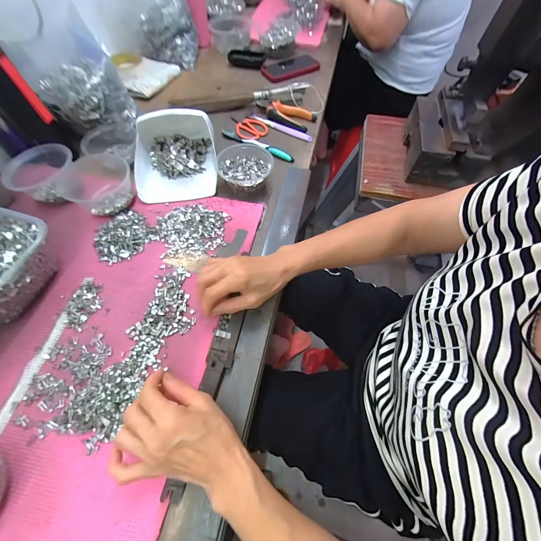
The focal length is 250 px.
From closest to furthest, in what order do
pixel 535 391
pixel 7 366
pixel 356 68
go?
pixel 535 391 → pixel 7 366 → pixel 356 68

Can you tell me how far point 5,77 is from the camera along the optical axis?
40.6 cm

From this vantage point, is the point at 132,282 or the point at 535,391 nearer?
the point at 535,391

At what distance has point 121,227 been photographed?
432mm

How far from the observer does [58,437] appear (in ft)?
0.98

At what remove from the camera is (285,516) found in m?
0.23

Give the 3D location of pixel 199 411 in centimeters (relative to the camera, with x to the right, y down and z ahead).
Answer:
(-7.3, 14.7, 26.5)

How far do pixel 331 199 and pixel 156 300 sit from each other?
77.7 cm

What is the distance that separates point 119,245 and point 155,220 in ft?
0.24

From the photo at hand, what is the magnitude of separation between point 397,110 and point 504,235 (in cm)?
139.3

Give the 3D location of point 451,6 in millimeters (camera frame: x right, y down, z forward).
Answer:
(560, -815, 785)

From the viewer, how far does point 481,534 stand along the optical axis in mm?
164

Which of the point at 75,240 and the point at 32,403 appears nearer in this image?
the point at 32,403

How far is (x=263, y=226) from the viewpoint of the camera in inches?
18.31

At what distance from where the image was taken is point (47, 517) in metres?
0.27

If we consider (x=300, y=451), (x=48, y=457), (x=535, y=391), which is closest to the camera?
(x=535, y=391)

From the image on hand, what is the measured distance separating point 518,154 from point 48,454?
865 millimetres

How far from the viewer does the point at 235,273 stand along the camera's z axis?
1.018ft

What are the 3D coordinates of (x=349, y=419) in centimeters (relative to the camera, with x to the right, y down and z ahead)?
(14.1, 26.4, 45.2)

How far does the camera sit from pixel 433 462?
0.688 ft

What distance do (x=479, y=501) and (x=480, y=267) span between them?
0.18m

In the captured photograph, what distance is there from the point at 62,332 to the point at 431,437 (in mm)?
456
